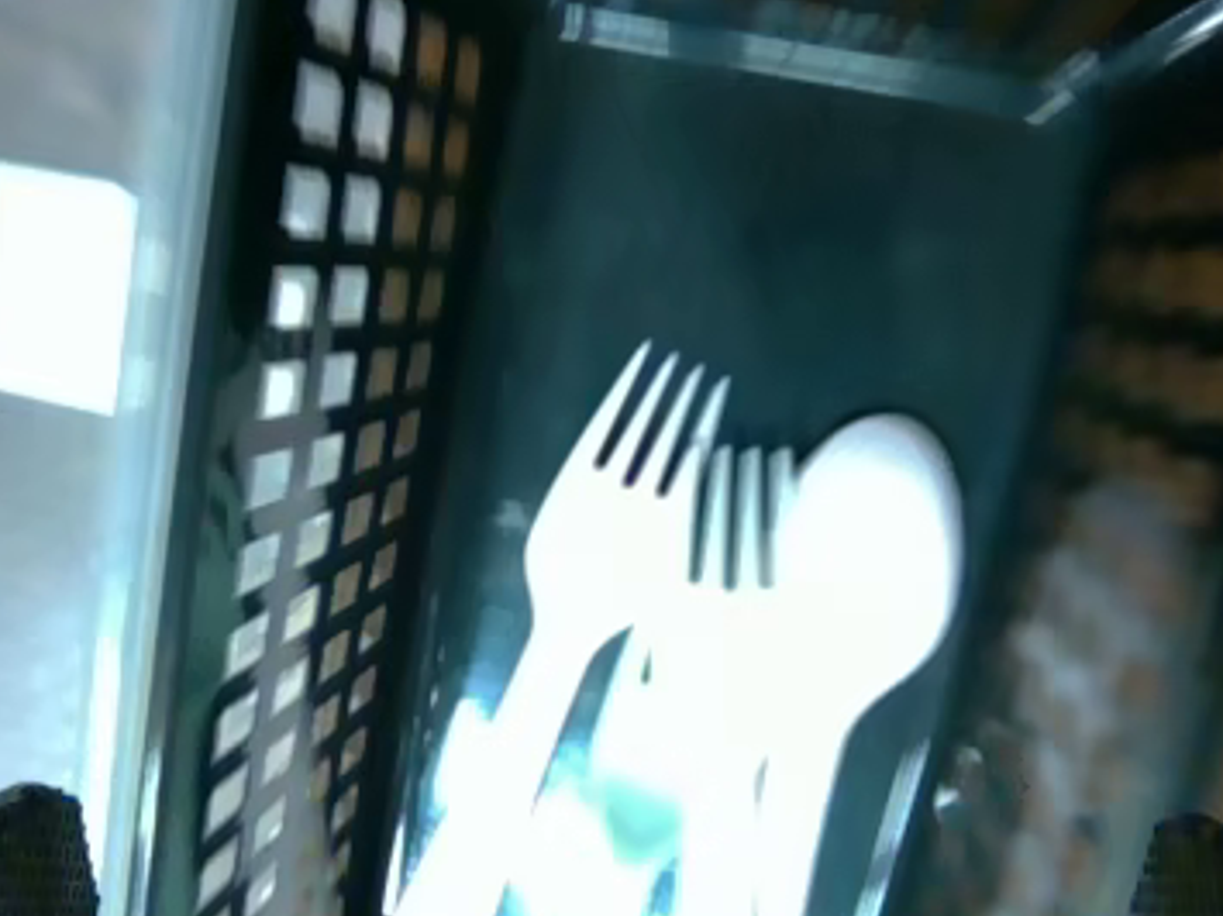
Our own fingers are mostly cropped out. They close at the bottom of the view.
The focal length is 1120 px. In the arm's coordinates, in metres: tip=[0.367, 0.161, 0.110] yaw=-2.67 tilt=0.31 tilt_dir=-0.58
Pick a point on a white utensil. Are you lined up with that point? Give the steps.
White utensil: at (876, 521)
Spot straight below the gripper: (702, 572)
Offset right in the image ≈ 0.031 m
Offset up in the image ≈ 0.010 m
Image right, in the arm's axes = (cos(yaw), sin(yaw)) = (cos(-2.67), sin(-2.67)) = (-0.891, -0.454)
Image up, in the arm's axes = (-sin(yaw), cos(yaw)) = (0.454, -0.891)
Move = offset right · image right + offset up · image up = 0.031 · (-0.891, -0.454) + 0.010 · (0.454, -0.891) = (-0.023, -0.023) m
Goal = tip + move = (0.367, 0.161) + (-0.023, -0.023) = (0.344, 0.138) m
Length of the move = √((-0.023)² + (-0.023)²) = 0.033 m
Lined up (within 0.02 m)? 0.033 ≥ 0.02, so no
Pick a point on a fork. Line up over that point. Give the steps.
Fork: at (608, 535)
Spot straight below the gripper: (702, 572)
Offset right in the image ≈ -0.018 m
Offset up in the image ≈ 0.007 m
Image right, in the arm's axes = (cos(yaw), sin(yaw)) = (cos(-2.67), sin(-2.67)) = (-0.891, -0.454)
Image up, in the arm's axes = (-sin(yaw), cos(yaw)) = (0.454, -0.891)
Move = offset right · image right + offset up · image up = -0.018 · (-0.891, -0.454) + 0.007 · (0.454, -0.891) = (0.019, 0.002) m
Goal = tip + move = (0.367, 0.161) + (0.019, 0.002) = (0.386, 0.163) m
Length of the move = √(0.019² + 0.002²) = 0.019 m
Lined up before the move (within 0.02 m)? 0.019 < 0.02, so yes
